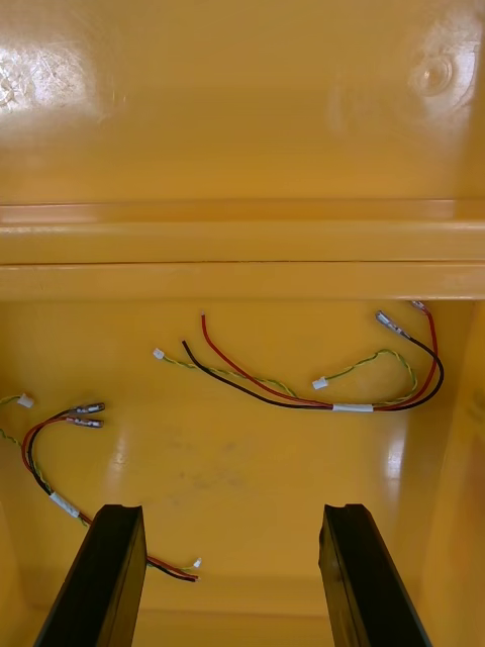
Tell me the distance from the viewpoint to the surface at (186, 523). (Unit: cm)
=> 27.5
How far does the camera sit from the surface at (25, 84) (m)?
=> 0.188
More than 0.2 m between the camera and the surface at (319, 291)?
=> No.
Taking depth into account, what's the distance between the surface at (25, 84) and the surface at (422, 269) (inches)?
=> 7.8
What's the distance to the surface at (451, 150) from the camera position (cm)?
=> 19.1
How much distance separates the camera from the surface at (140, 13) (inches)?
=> 6.9
